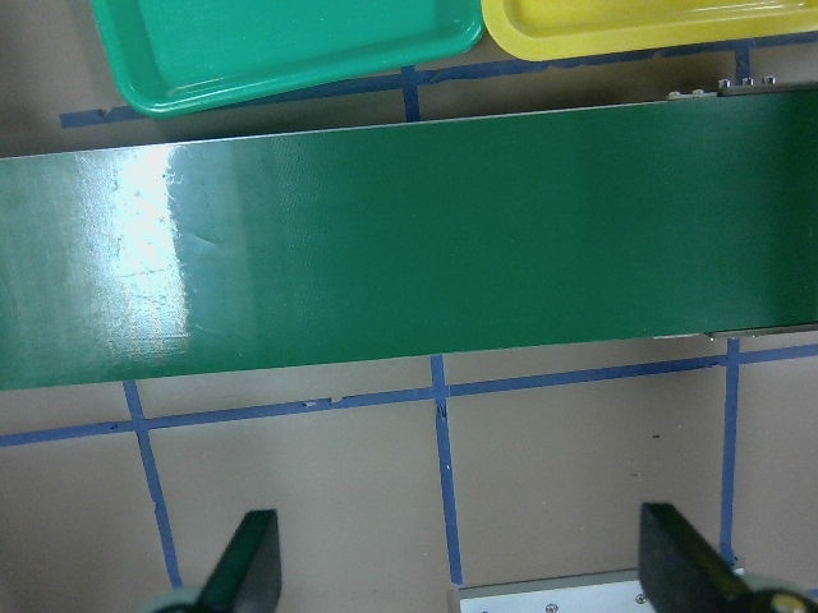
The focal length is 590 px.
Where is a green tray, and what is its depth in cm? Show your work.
Location: (183, 56)
Endpoints: (109, 58), (437, 58)
Size in pixels = 437 - 109 = 328 px
Real size ≈ 21.5 cm
Depth = focal length * real size / size in pixels = 590 * 21.5 / 328 = 38.7 cm
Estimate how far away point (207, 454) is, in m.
0.49
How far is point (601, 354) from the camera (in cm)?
47.4
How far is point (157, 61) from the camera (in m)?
0.41
